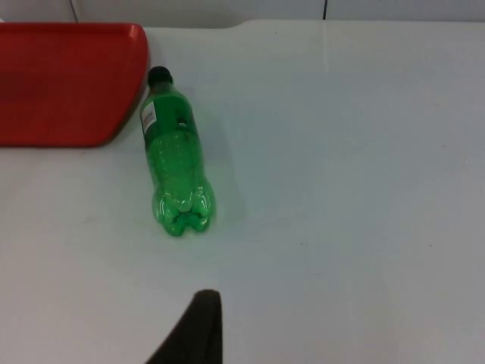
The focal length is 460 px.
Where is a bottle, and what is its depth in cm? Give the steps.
Pixel: (183, 201)
Endpoints: (146, 154), (200, 146)
Apparent size = sqrt((200 - 146)^2 + (154 - 146)^2) = 55 px
Physical size: about 5.7 cm
Distance from the camera = focal length * physical size / apparent size = 460 * 5.7 / 55 = 47.7 cm
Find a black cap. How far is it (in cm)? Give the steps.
Pixel: (159, 73)
Endpoints: (147, 77), (170, 74)
Apparent size = sqrt((170 - 147)^2 + (77 - 74)^2) = 23 px
Physical size: about 2.8 cm
Distance from the camera = focal length * physical size / apparent size = 460 * 2.8 / 23 = 56.0 cm
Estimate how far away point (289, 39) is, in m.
0.701
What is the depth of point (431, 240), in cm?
46.8
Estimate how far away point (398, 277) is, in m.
0.441
